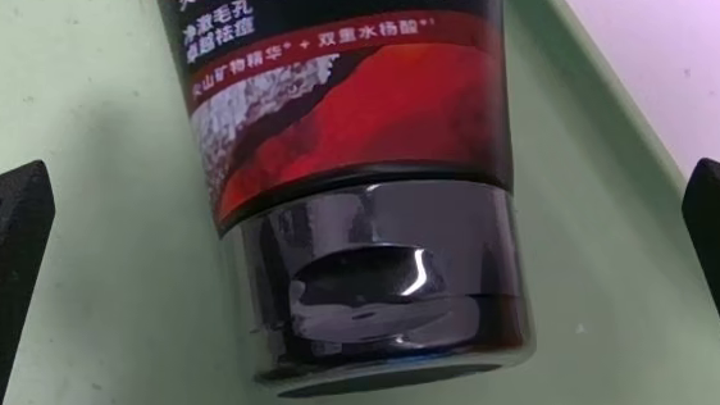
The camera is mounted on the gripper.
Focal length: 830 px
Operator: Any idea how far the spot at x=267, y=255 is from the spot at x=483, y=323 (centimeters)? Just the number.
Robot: 3.3
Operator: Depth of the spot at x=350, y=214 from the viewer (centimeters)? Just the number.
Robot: 11.8
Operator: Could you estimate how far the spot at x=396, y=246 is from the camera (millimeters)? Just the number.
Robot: 118
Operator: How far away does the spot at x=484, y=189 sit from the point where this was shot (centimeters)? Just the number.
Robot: 12.6
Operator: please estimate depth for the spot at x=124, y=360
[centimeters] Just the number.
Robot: 15.6
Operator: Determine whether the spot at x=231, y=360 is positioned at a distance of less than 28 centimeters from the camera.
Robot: yep
